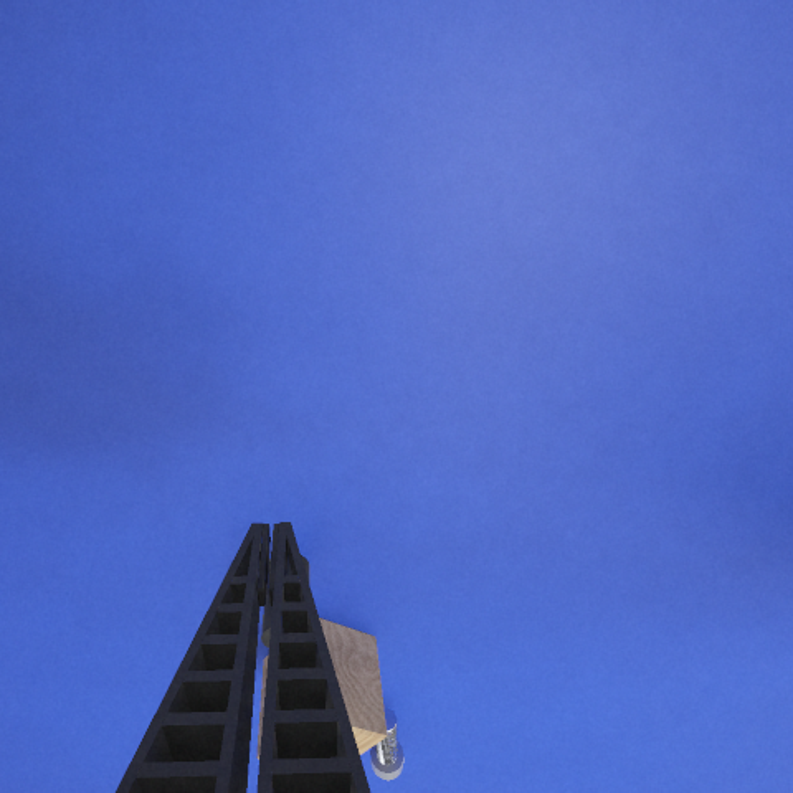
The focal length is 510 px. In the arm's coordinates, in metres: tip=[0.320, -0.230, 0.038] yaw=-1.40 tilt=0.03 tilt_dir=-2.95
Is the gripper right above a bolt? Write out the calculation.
Bolt: at (389, 750)
Where the gripper would land: (280, 411)
Gap right in the image ≈ 0.048 m
Gap up in the image ≈ -0.214 m
Image right, in the arm's axes = (cos(yaw), sin(yaw)) = (cos(-1.40), sin(-1.40)) = (0.170, -0.985)
Image up, in the arm's axes = (-sin(yaw), cos(yaw)) = (0.985, 0.170)
Move = gap right * image right + gap up * image up = 0.048 * (0.170, -0.985) + (-0.214) * (0.985, 0.170) = (-0.203, -0.084) m
Target = tip + move = (0.320, -0.230) + (-0.203, -0.084) = (0.117, -0.314) m
Distance to move = sqrt((-0.203)^2 + (-0.084)^2) = 0.220 m
Lined up (within 0.02 m)? 0.220 >= 0.02, so no
